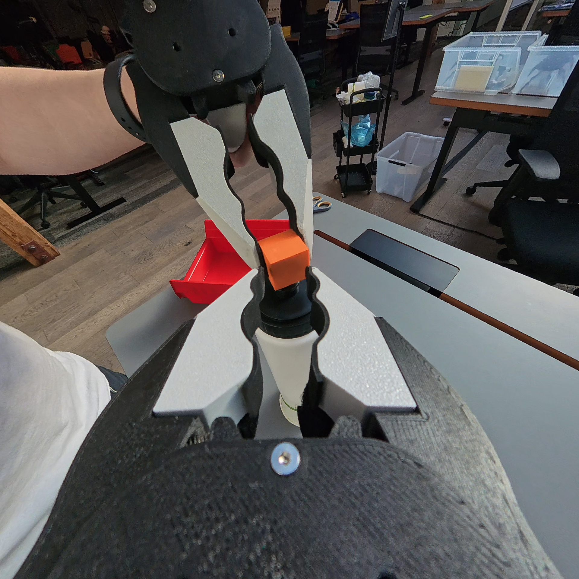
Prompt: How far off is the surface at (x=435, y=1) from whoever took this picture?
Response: Depth: 179.3 inches.

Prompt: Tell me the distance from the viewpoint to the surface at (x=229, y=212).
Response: Approximately 5.8 inches.

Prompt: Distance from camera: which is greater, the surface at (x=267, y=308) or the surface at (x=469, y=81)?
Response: The surface at (x=469, y=81) sits farther back.

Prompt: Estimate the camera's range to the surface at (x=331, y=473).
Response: Maybe 1.9 inches.

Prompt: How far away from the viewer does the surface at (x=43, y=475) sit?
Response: The surface at (x=43, y=475) sits about 9.6 inches away.

